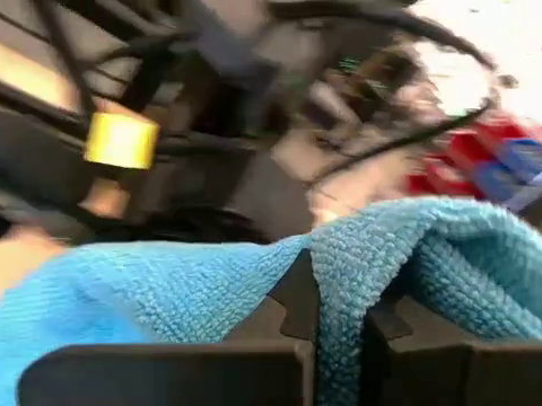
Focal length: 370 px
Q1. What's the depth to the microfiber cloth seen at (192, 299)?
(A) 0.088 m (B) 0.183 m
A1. (A) 0.088 m

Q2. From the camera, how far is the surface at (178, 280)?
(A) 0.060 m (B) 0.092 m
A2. (B) 0.092 m

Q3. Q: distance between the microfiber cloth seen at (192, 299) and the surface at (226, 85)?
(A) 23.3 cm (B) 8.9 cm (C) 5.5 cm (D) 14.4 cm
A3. (D) 14.4 cm

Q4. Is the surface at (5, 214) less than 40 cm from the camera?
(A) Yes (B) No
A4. (A) Yes

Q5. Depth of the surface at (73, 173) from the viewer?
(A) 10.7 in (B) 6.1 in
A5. (B) 6.1 in

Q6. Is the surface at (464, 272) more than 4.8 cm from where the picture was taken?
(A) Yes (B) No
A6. (A) Yes

